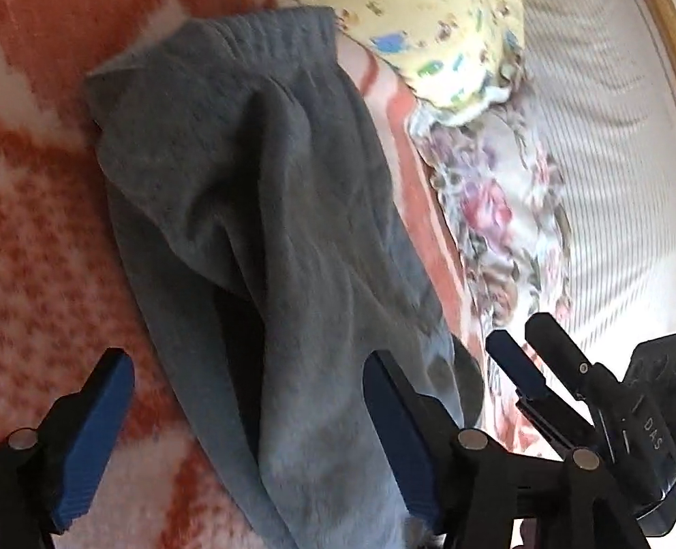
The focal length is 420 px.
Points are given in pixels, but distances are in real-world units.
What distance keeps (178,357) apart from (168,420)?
1.09 inches

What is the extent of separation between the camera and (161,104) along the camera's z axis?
0.375ft

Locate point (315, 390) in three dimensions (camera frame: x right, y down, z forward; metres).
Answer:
(-0.008, 0.049, 0.172)

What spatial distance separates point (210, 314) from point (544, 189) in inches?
22.88

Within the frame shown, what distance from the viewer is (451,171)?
49.9 centimetres

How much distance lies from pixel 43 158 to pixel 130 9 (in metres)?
0.095

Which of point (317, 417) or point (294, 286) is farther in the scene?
point (317, 417)

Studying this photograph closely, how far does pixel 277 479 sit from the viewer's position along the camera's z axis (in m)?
0.180

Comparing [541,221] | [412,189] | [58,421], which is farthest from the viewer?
[541,221]

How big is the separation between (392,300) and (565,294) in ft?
2.020

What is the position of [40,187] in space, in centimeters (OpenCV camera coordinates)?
(-11.0, -3.2, 12.6)

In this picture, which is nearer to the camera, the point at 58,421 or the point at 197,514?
the point at 58,421

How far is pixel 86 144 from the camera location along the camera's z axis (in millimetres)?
143

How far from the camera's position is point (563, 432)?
10.54 inches

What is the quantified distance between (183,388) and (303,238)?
8.1 cm

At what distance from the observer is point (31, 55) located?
0.120 m

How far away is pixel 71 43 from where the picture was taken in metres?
0.135

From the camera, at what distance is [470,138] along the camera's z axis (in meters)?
0.489

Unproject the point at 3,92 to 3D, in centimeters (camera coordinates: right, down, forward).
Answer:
(-12.5, -7.0, 11.2)

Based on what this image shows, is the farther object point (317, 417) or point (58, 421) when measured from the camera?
point (317, 417)

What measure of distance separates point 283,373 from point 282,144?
0.081 meters

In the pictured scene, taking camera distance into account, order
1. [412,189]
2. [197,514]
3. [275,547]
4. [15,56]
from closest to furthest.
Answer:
[15,56] < [197,514] < [275,547] < [412,189]

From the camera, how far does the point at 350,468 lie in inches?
8.69
